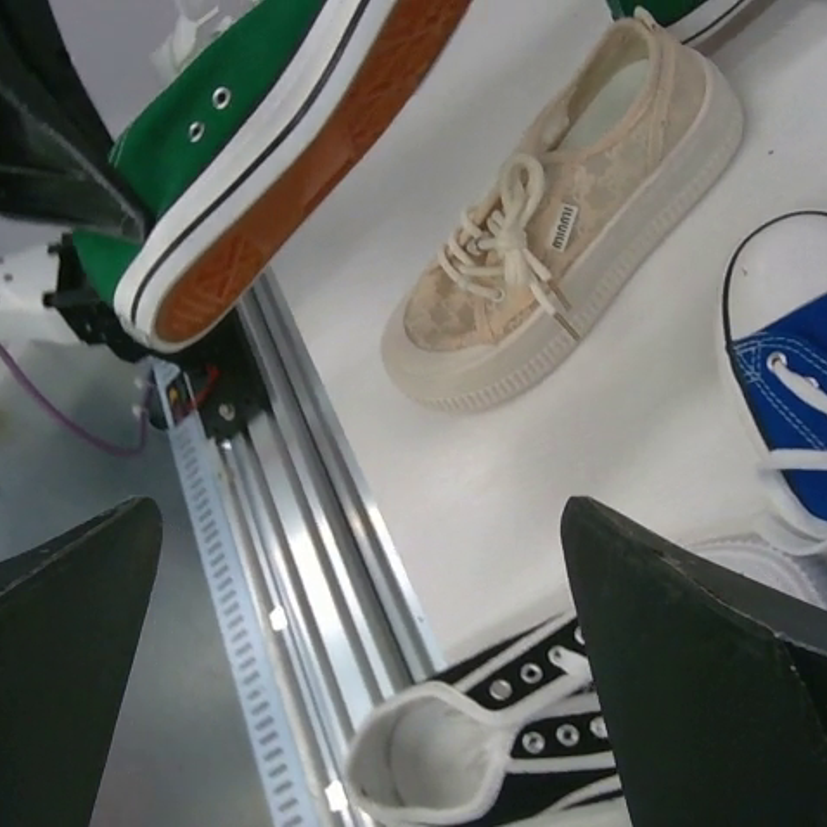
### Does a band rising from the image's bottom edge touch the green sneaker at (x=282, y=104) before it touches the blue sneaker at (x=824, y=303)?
no

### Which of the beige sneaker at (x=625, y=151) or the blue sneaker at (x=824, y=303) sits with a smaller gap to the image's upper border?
the beige sneaker

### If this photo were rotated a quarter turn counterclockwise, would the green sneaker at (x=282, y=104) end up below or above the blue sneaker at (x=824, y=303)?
below

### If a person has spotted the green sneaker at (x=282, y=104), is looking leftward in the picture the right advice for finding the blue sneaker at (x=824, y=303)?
no

